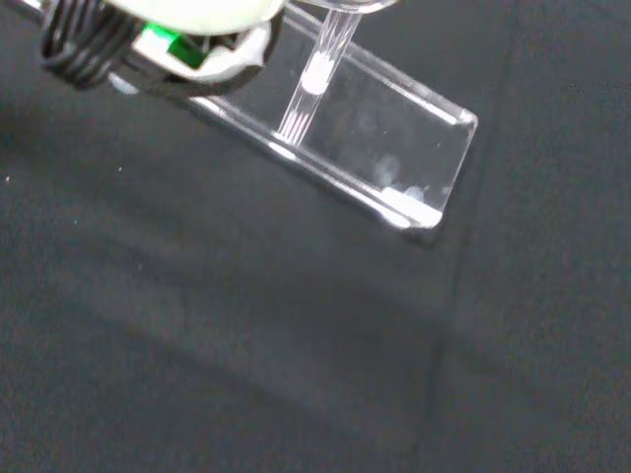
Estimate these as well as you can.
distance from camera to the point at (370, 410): 10.9 in
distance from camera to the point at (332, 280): 11.9 in
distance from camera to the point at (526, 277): 13.6 in
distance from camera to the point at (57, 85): 11.8 in
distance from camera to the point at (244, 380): 10.4 in
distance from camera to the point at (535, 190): 14.9 in
